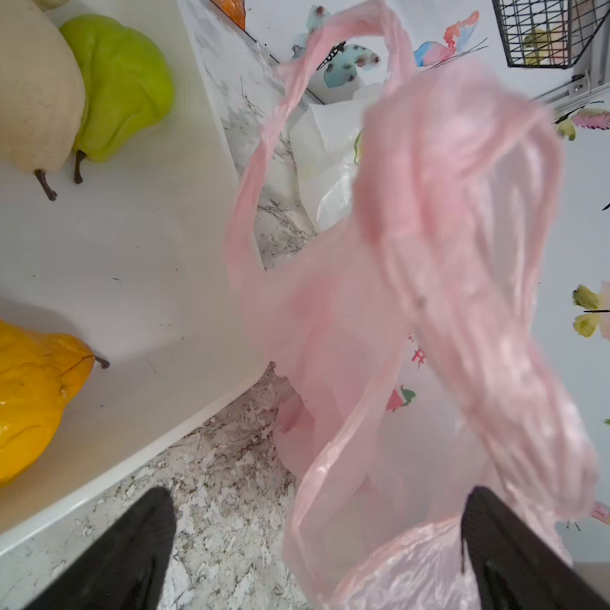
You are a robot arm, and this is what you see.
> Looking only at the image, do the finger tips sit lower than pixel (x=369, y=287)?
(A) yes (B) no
A
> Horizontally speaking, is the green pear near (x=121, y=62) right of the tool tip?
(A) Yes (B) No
B
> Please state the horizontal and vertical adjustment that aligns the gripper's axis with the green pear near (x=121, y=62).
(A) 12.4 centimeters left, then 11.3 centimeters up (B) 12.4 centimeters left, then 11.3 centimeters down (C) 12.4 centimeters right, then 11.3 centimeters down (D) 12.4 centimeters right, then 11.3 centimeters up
A
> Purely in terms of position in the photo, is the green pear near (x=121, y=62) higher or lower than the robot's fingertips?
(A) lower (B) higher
B
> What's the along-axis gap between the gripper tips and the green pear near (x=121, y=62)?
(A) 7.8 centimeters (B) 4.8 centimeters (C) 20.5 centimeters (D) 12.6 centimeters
C
